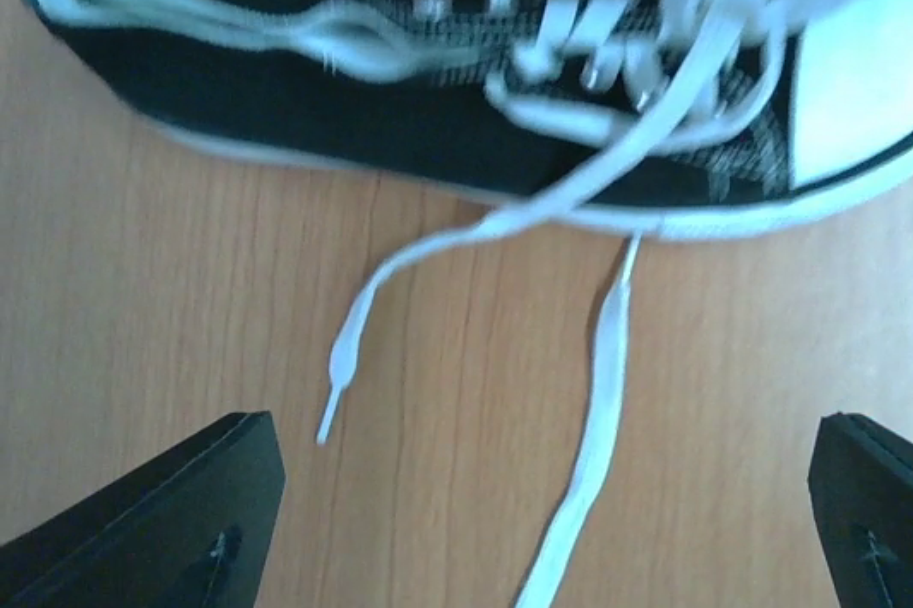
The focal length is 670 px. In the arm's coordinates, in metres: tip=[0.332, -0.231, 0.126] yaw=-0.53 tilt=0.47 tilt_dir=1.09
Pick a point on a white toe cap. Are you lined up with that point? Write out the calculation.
White toe cap: at (881, 60)
Spot straight below the gripper: (556, 332)
Error right in the image ≈ 0.088 m
Error up in the image ≈ 0.078 m
Image right, in the arm's axes = (cos(yaw), sin(yaw)) = (cos(-0.53), sin(-0.53)) = (0.863, -0.506)
Image up, in the arm's axes = (-sin(yaw), cos(yaw)) = (0.506, 0.863)
Move = error right × image right + error up × image up = 0.088 × (0.863, -0.506) + 0.078 × (0.506, 0.863) = (0.115, 0.023) m
New position = tip + move = (0.332, -0.231) + (0.115, 0.023) = (0.447, -0.208) m
Distance to move = √(0.115² + 0.023²) = 0.117 m
Lined up (within 0.02 m)? 0.117 ≥ 0.02, so no
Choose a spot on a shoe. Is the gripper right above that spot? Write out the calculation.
Shoe: at (668, 81)
Spot straight below the gripper: (556, 332)
Error right in the image ≈ 0.031 m
Error up in the image ≈ 0.072 m
Image right, in the arm's axes = (cos(yaw), sin(yaw)) = (cos(-0.53), sin(-0.53)) = (0.863, -0.506)
Image up, in the arm's axes = (-sin(yaw), cos(yaw)) = (0.506, 0.863)
Move = error right × image right + error up × image up = 0.031 × (0.863, -0.506) + 0.072 × (0.506, 0.863) = (0.063, 0.046) m
New position = tip + move = (0.332, -0.231) + (0.063, 0.046) = (0.395, -0.185) m
Distance to move = √(0.063² + 0.046²) = 0.078 m
Lined up (within 0.02 m)? 0.078 ≥ 0.02, so no
